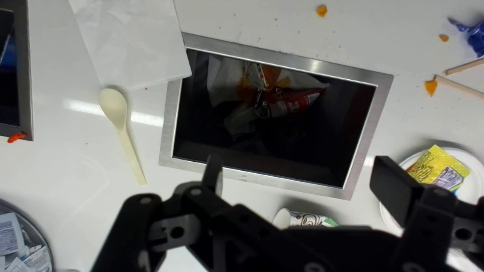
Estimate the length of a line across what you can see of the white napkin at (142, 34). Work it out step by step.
True span ~ 12.2 cm
Edges: (87, 48), (179, 25)
Apparent span = sqrt((179 - 87)**2 + (48 - 25)**2) = 95 px
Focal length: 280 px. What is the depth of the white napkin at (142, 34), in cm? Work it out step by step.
Distance from the camera = focal length * true span / apparent span = 280 * 12.2 / 95 = 36.0 cm
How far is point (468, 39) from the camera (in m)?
0.337
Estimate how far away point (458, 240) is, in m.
0.112
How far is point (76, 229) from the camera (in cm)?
44.1
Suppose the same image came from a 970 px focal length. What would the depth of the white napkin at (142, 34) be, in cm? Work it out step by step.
Distance from the camera = focal length * true span / apparent span = 970 * 12.2 / 95 = 124.6 cm
